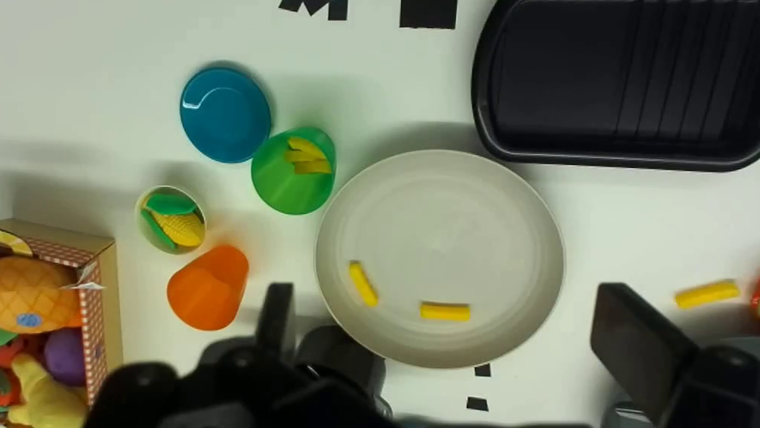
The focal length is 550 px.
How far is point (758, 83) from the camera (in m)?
0.458
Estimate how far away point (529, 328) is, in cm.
58.2
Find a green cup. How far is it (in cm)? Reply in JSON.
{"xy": [279, 188], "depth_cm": 54.3}
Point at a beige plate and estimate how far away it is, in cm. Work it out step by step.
Location: (437, 206)
Endpoints: (314, 258), (565, 258)
Size in the image = 565 − 314 = 251 px
Actual size ≈ 25.2 cm
Depth = focal length × actual size ÷ size in the image = 550 × 25.2 ÷ 251 = 55.2 cm
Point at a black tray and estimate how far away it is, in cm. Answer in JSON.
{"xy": [634, 70], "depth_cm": 48.0}
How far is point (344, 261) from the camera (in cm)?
60.7
